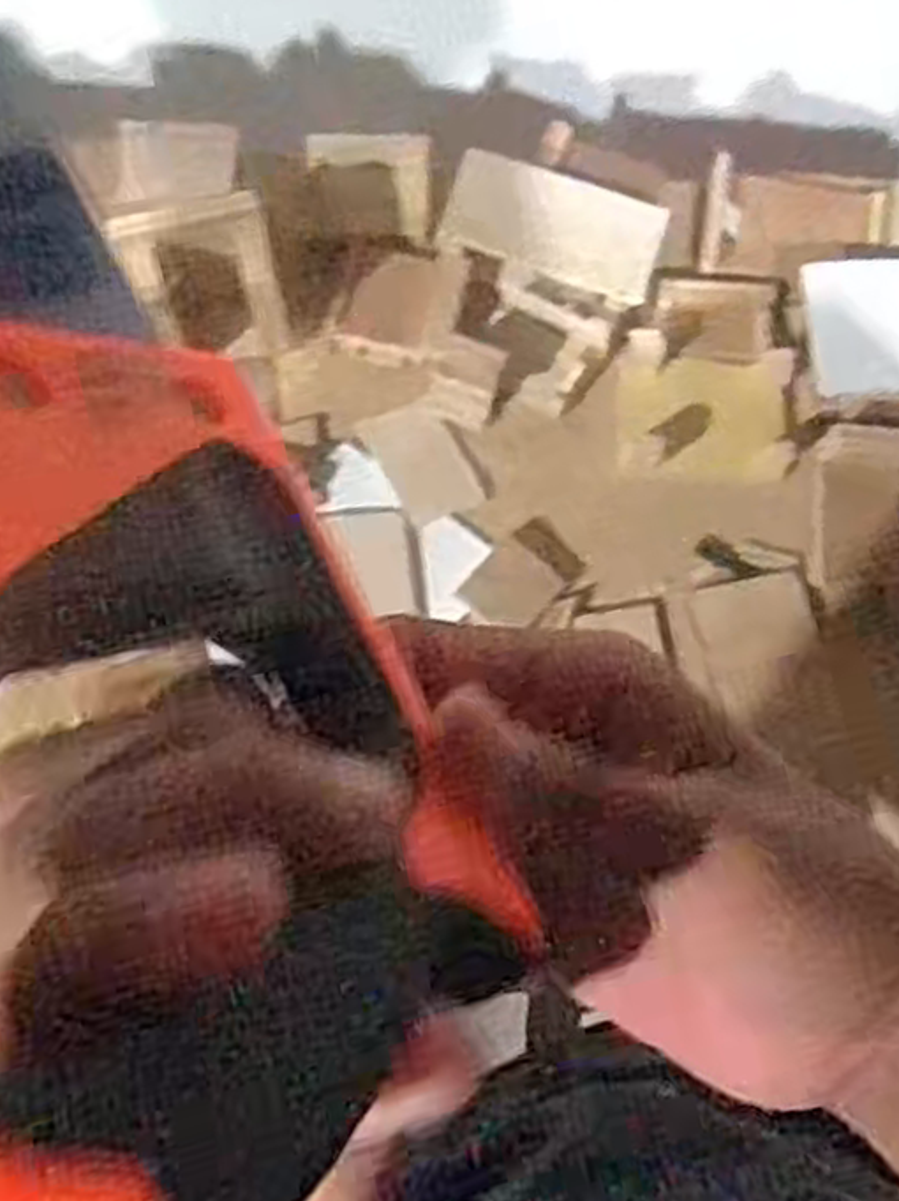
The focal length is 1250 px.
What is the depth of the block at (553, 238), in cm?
78.7
